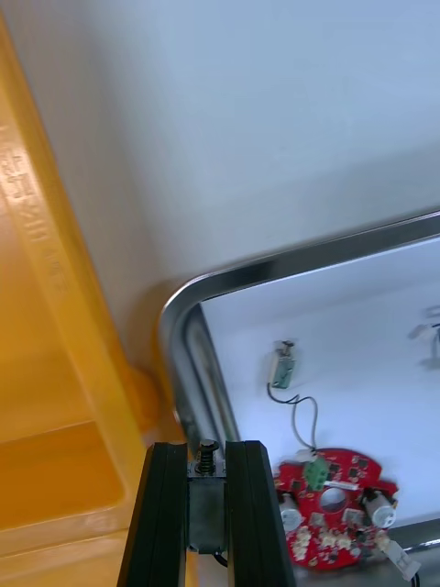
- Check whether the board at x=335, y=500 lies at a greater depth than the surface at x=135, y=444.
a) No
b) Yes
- b
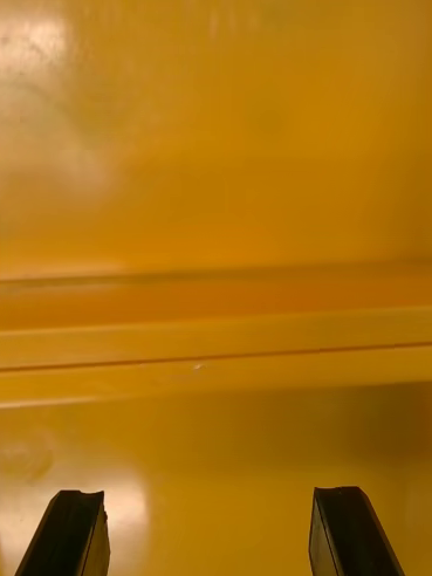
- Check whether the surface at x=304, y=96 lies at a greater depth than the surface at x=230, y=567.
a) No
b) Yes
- a
